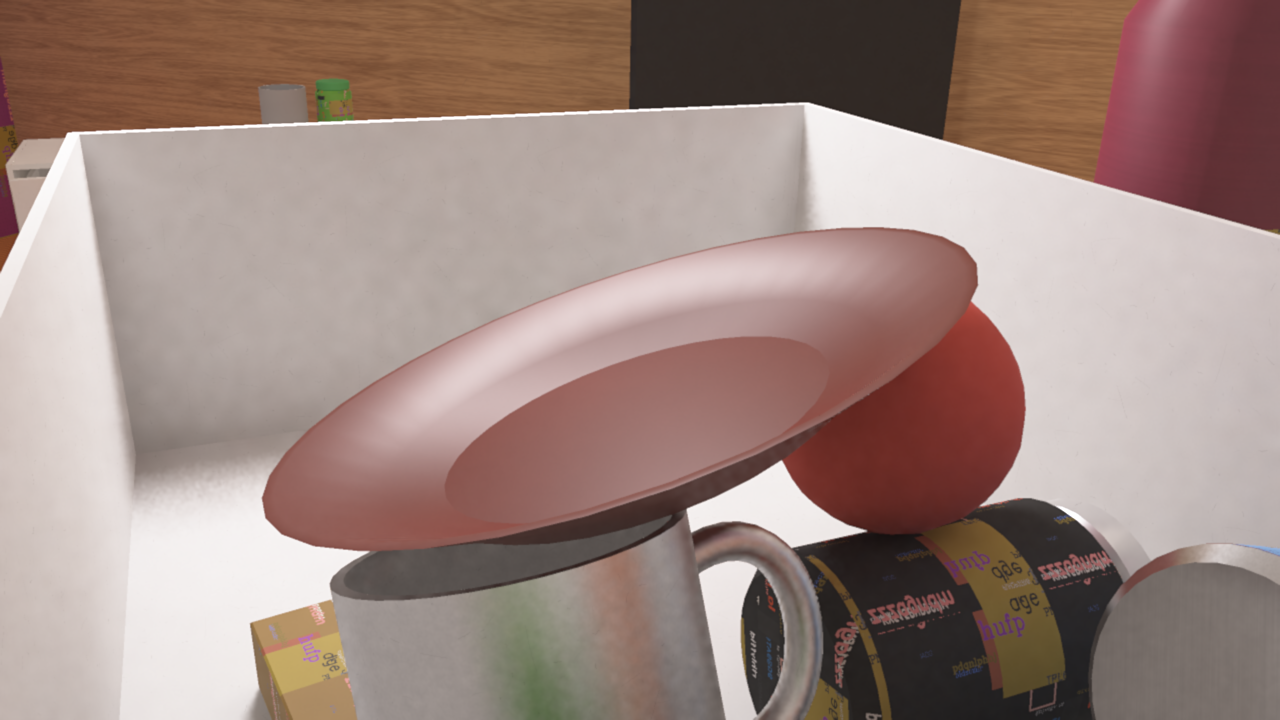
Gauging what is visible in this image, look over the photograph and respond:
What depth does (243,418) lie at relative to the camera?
1.847 ft

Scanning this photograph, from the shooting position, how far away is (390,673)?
0.20m

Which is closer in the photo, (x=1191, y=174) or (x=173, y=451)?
(x=1191, y=174)

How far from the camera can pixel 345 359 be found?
57.3 centimetres

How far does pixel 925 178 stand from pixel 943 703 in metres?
0.30

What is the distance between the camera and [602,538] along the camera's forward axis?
0.888 feet

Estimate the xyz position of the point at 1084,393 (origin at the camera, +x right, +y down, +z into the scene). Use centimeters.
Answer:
(19.2, 1.4, 45.0)

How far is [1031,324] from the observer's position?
475 millimetres

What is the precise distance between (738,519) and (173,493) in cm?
27.6

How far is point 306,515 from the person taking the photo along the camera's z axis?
0.25 meters

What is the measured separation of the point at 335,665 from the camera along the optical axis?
1.149 ft

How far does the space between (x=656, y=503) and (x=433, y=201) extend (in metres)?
0.39

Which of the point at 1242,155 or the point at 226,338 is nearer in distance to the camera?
the point at 1242,155

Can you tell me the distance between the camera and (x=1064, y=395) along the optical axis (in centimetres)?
46.1

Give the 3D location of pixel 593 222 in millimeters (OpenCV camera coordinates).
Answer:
(-27, -79, 601)

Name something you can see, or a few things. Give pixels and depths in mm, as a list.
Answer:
- plate [622, 394]: 307 mm

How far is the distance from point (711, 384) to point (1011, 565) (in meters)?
0.12

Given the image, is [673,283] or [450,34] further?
[450,34]
